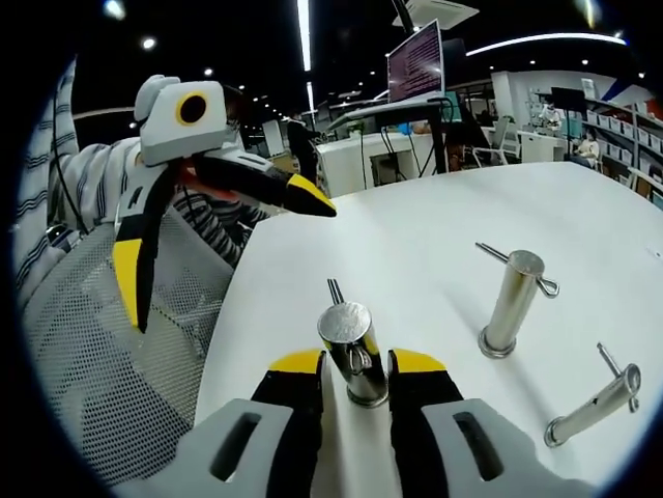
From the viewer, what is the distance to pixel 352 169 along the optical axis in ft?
5.941

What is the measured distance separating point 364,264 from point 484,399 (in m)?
0.163

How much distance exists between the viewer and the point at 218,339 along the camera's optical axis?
0.163 metres

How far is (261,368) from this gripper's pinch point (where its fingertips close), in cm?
6.7

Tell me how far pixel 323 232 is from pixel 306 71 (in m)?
5.224

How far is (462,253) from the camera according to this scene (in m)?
0.194

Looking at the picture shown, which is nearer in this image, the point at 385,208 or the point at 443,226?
the point at 443,226

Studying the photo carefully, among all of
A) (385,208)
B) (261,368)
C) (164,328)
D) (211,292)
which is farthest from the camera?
(385,208)

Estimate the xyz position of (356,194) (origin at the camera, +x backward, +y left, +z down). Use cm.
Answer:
(-41.8, -2.3, -11.5)

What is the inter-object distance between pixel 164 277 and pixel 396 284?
0.802 ft

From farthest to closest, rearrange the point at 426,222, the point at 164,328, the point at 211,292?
the point at 426,222
the point at 211,292
the point at 164,328

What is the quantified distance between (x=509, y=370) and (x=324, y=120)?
18.134 feet

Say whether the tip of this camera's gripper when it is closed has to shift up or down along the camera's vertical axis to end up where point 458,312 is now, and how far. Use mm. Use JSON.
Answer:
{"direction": "up", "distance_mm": 20}

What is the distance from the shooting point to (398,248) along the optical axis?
8.95 inches

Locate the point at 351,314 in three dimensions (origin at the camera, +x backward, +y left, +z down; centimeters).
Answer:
(-7.9, -0.2, 2.3)

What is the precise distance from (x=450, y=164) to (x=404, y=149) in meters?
0.644

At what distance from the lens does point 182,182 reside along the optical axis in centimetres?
15.3

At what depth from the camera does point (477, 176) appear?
39.5cm

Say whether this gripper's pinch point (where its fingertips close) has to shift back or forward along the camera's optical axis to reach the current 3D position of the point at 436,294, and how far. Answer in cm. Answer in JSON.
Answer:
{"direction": "forward", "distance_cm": 3.5}

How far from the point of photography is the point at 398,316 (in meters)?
0.151

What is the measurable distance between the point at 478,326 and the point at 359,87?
5.989 meters

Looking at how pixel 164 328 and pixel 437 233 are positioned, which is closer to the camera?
pixel 164 328

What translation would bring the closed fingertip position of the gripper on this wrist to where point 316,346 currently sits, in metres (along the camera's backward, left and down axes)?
(-0.019, 0.024, 0.003)

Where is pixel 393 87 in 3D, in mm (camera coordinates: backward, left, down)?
(-583, -165, -570)

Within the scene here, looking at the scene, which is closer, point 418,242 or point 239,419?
point 239,419

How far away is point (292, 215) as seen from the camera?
0.400 metres

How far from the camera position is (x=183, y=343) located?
0.166 m
